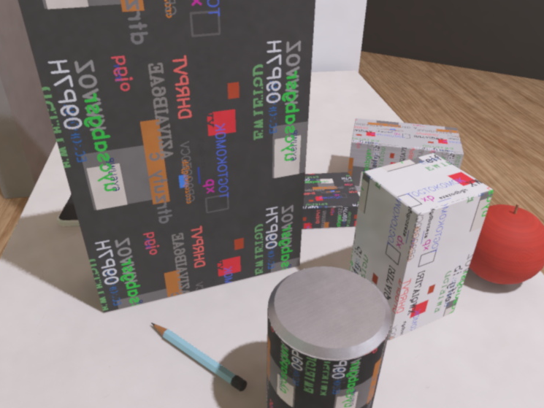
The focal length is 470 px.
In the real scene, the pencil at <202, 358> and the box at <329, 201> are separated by 22.7 cm, point to point.
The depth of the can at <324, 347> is 25.4 cm.
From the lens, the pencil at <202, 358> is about 36.9 cm away.
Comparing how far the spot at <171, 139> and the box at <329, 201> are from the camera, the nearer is the spot at <171, 139>.
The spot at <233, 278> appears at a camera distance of 44.9 cm.
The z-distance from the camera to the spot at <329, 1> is 90.4 cm.
